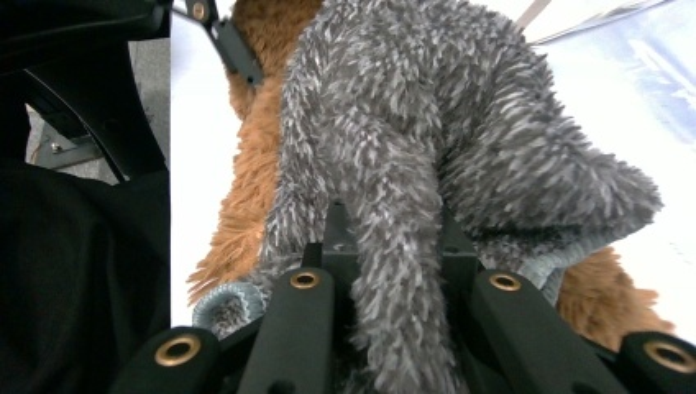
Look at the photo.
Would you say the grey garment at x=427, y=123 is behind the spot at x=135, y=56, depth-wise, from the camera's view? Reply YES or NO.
NO
